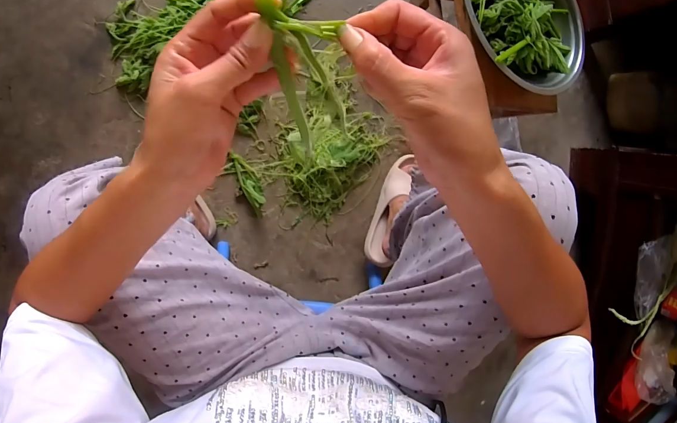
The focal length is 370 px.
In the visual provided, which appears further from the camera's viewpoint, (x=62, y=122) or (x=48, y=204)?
(x=62, y=122)

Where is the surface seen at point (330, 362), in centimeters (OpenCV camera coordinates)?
(-0.2, 18.3, 41.8)

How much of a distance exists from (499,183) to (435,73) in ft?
0.239

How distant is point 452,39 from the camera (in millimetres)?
182

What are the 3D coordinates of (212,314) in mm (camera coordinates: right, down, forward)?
(-149, 131, 420)

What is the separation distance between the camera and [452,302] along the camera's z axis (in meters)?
0.379

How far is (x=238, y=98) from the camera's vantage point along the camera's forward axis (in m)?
0.231

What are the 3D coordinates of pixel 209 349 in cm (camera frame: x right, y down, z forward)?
(-14.7, 17.4, 40.4)

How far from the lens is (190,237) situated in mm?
460

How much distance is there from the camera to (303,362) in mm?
417

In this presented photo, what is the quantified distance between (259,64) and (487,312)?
0.325 m

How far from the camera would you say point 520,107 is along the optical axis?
1.809 feet

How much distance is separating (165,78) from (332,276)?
71.2 centimetres

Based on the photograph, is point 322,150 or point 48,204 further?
point 322,150

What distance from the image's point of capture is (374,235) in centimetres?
78.7

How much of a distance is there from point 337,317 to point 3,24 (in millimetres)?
1071

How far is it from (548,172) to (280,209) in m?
0.578

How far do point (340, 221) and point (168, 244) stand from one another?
463 millimetres

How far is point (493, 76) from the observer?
1.700 ft

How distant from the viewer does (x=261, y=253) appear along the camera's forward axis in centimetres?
81.2
